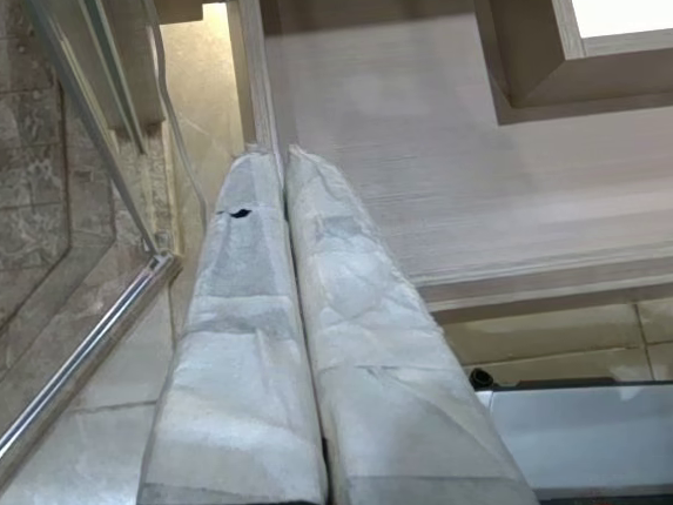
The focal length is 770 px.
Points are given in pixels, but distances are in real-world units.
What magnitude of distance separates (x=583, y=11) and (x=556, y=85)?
17.1 centimetres

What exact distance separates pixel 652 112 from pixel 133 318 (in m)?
0.613

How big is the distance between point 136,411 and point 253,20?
0.515 m

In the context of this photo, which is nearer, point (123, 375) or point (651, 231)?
point (651, 231)

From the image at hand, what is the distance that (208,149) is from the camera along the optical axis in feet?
3.251

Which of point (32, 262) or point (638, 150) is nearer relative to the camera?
point (638, 150)

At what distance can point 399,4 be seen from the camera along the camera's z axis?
2.547 feet

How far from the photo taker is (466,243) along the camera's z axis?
744 mm

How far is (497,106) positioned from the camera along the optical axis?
77.2 centimetres

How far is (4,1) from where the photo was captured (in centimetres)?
96.8

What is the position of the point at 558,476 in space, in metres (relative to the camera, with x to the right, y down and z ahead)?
(0.192, 0.200, 0.731)

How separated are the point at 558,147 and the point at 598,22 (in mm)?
166

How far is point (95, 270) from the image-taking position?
35.75 inches

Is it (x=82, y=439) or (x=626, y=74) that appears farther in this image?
(x=82, y=439)

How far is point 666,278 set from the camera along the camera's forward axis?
1.775ft

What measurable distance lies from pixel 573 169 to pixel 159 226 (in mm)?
471

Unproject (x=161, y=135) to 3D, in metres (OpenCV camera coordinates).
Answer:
(-0.230, -0.150, 0.953)

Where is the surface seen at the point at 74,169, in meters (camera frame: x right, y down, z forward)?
(-0.344, -0.107, 0.945)

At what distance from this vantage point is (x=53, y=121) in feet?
3.112

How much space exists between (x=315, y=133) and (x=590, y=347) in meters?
0.487

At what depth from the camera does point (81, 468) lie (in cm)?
88.0
